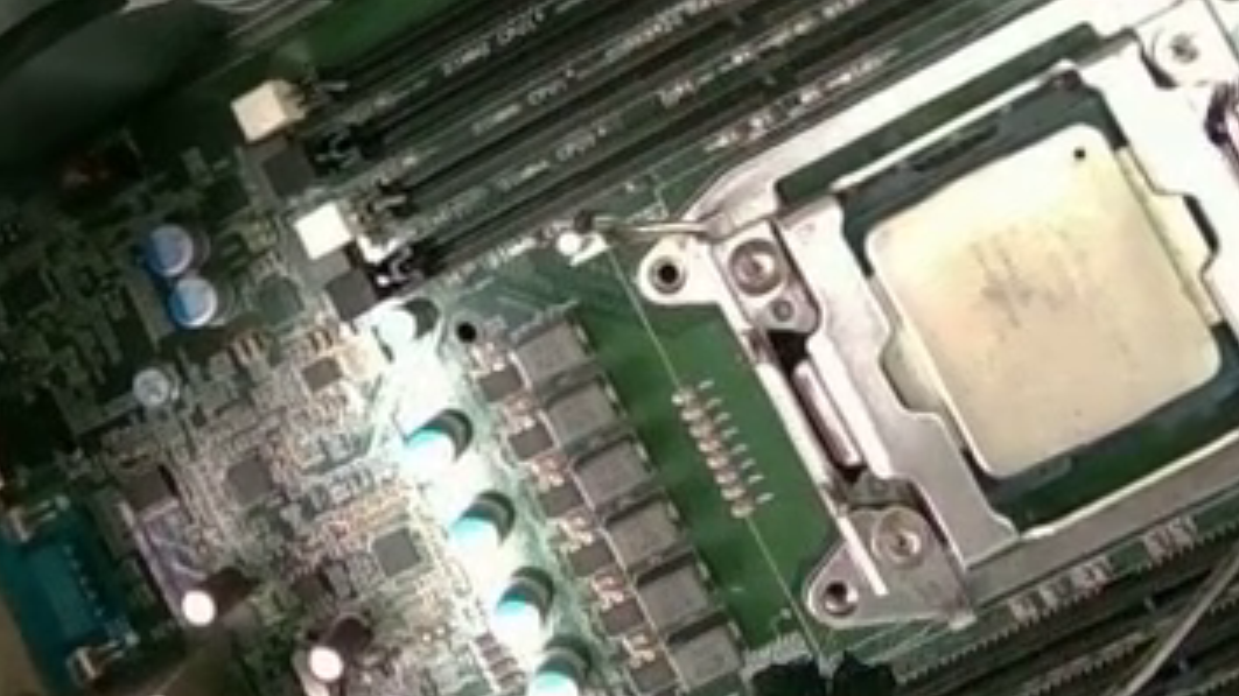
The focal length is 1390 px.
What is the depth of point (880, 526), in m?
0.20
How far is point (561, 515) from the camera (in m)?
0.22
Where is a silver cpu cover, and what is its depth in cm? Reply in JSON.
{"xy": [1058, 243], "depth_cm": 20.1}
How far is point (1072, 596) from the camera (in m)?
0.21
